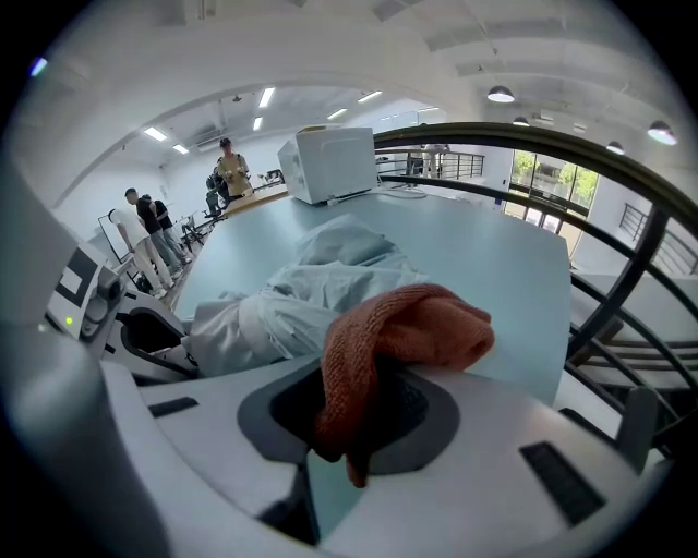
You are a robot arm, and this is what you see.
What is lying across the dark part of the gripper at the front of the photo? A rust-red textured cloth is lying across it.
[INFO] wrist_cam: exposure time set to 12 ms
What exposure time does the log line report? The log line reports an exposure time of 12 ms.
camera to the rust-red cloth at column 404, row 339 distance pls 80 millimetres.
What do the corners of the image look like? The corners are dark, as the wide-angle view fades to black around the edges.
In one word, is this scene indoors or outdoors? Indoors
